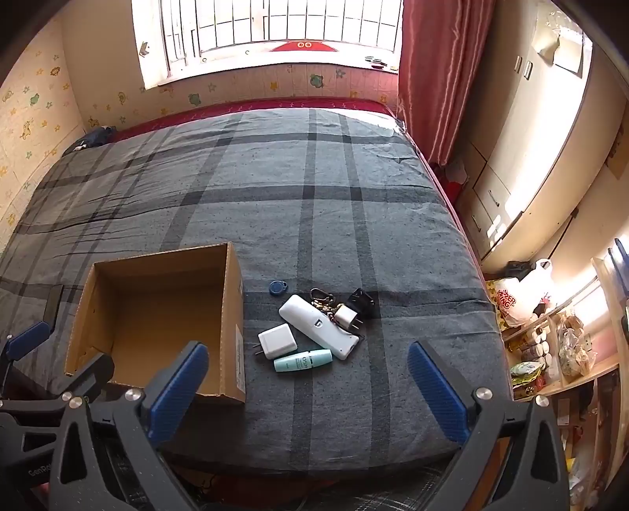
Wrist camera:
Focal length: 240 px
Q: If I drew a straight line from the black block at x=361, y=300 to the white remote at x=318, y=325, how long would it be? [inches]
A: roughly 3.2 inches
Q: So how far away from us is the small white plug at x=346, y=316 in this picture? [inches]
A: roughly 15.1 inches
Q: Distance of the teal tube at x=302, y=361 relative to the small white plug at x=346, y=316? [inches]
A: roughly 4.0 inches
